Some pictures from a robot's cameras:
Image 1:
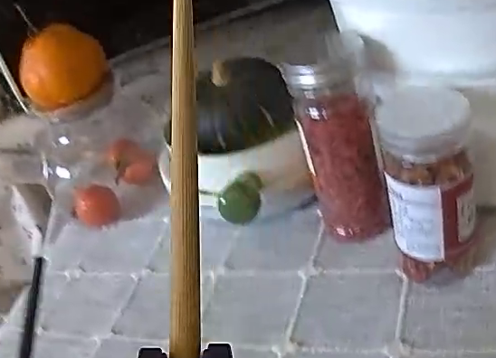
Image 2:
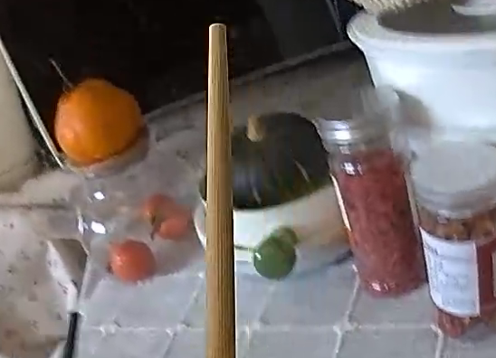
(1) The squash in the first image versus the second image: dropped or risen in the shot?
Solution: Risen
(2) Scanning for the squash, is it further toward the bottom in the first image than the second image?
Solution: No
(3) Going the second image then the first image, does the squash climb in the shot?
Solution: Yes
